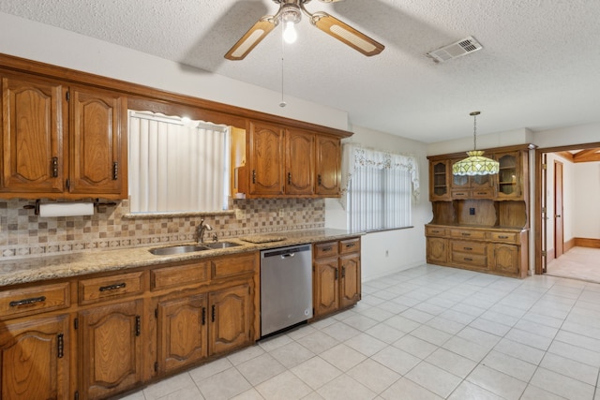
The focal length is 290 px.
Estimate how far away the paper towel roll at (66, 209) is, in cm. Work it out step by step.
Endpoints: (39, 210), (94, 208)
Physical size ≈ 38.7 cm
Size in pixels = sqrt((94 - 39)^2 + (210 - 208)^2) = 55 px
Depth = focal length * physical size / size in pixels = 290 * 38.7 / 55 = 204.1 cm
